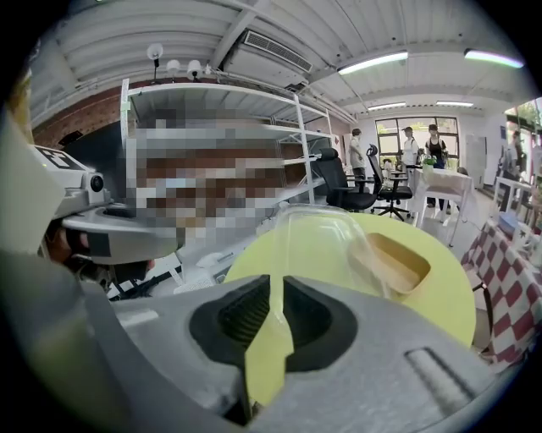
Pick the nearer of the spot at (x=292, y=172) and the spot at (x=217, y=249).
The spot at (x=217, y=249).

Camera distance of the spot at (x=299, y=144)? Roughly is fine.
Approx. 2.6 m.

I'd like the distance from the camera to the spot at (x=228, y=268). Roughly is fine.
Approx. 1.2 m.

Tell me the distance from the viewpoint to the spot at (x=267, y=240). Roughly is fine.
Approx. 0.4 m.

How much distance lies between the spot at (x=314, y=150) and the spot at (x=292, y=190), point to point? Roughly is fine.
Approx. 1.5 m.

